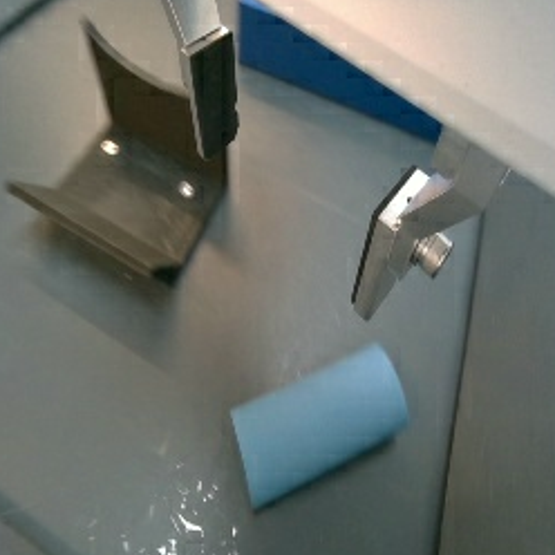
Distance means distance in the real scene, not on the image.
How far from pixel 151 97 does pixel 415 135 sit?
249 millimetres

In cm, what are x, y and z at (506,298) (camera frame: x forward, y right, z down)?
(24.8, 16.2, 1.1)

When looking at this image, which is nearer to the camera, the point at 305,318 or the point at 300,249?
the point at 305,318

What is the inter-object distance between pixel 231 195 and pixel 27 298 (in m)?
0.161

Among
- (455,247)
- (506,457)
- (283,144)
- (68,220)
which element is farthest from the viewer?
(283,144)

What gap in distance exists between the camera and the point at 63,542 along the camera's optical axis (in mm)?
185

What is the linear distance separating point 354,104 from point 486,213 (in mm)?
145

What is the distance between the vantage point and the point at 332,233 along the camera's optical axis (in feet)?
0.948

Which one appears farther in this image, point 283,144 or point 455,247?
point 283,144

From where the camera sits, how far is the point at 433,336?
0.258m

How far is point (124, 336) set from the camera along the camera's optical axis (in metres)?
0.236

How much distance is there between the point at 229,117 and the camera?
0.171 metres

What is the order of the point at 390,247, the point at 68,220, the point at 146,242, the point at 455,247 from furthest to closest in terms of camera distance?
the point at 455,247, the point at 146,242, the point at 68,220, the point at 390,247

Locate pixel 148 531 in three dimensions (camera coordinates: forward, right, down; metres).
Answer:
(0.191, -0.072, 0.106)

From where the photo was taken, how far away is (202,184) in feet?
0.946

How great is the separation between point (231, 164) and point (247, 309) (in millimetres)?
112

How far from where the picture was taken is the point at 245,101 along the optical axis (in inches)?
13.71

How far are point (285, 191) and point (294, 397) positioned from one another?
14.8 centimetres

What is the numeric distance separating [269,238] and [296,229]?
2.3 centimetres

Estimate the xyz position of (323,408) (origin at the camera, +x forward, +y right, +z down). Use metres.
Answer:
(0.199, 0.026, 0.056)

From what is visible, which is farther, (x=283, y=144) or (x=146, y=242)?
(x=283, y=144)

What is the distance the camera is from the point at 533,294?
236mm

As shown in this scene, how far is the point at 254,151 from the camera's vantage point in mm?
320
